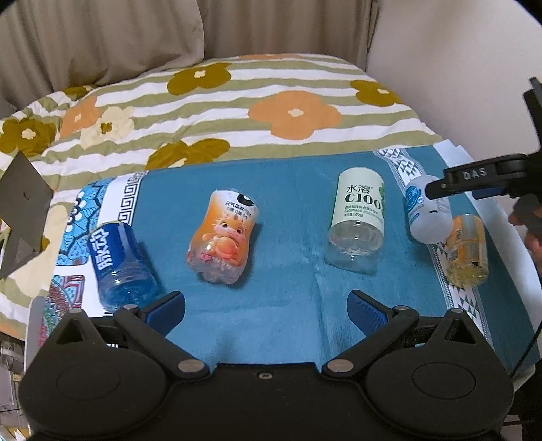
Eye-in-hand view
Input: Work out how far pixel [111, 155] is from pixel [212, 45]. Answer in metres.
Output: 0.862 m
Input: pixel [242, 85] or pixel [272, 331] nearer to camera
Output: pixel [272, 331]
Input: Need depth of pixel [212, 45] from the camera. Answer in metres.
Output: 1.044 m
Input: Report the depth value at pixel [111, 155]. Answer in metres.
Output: 0.681 m
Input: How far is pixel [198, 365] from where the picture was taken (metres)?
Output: 0.061 m
